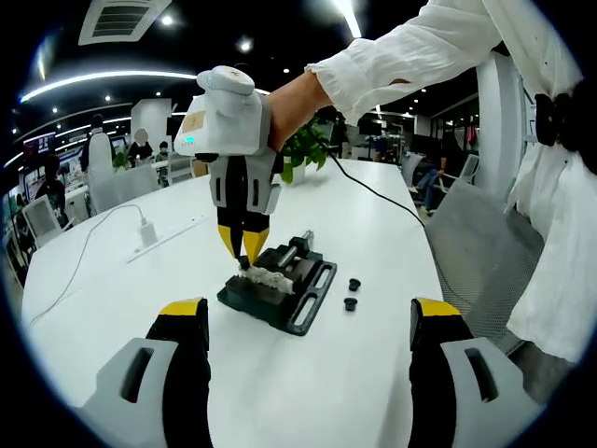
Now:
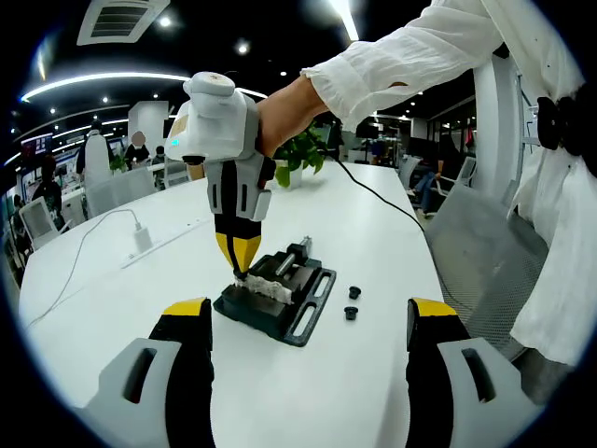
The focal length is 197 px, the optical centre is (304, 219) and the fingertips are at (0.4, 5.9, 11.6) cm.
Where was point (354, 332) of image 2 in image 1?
[354, 323]
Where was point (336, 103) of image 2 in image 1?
[340, 97]
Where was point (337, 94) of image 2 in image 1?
[341, 89]
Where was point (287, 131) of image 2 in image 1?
[295, 126]
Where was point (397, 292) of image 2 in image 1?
[398, 287]
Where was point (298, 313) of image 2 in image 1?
[299, 303]
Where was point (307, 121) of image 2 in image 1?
[310, 116]
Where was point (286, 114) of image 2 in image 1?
[294, 109]
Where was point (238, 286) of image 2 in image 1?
[241, 277]
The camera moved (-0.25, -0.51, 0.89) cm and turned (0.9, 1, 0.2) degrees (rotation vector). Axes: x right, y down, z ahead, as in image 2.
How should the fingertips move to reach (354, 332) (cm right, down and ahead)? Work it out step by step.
Match in image 1: (354, 323)
Lens distortion: too large to triangulate
Depth by eye ≈ 21.8 cm
Right of the camera ≈ 6.5 cm
Down from the camera ≈ 14.6 cm
Offset = (right, down, depth) - fingertips = (6.5, 14.6, 21.8) - (0.4, 5.9, 11.6) = (6.1, 8.7, 10.2) cm
If I closed now, would that point be between the fingertips? no
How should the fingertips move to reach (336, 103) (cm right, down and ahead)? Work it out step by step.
Match in image 1: (340, 97)
Lens distortion: too large to triangulate
Depth by eye ≈ 16.9 cm
Right of the camera ≈ 3.1 cm
Down from the camera ≈ -11.4 cm
Offset = (right, down, depth) - fingertips = (3.1, -11.4, 16.9) - (0.4, 5.9, 11.6) = (2.7, -17.3, 5.3) cm
If I closed now, would that point be between the fingertips? no
